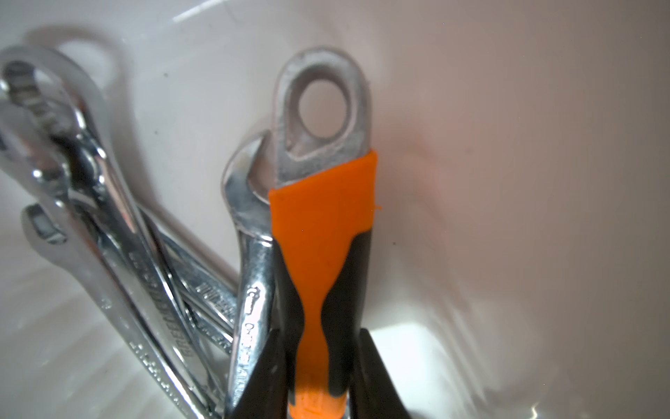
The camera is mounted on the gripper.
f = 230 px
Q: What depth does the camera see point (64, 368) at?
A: Roughly 97 millimetres from the viewpoint.
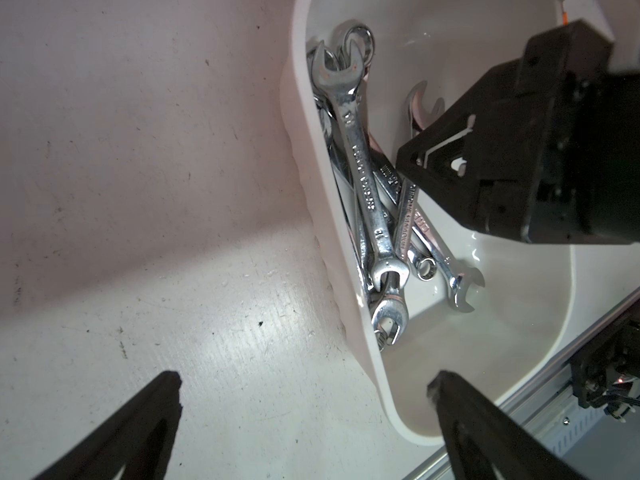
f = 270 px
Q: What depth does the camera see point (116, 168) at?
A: Roughly 132 millimetres from the viewpoint.
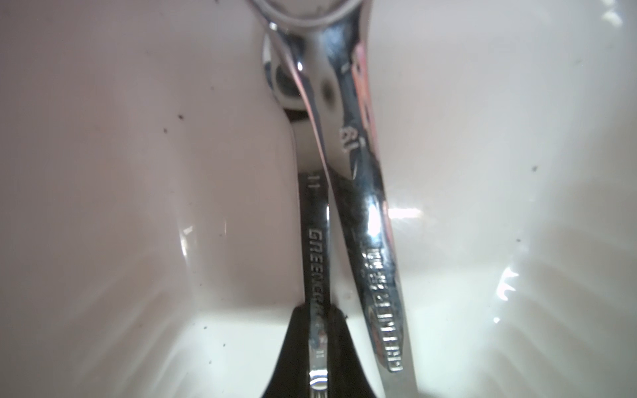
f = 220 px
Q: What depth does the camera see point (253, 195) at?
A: Roughly 70 millimetres from the viewpoint.
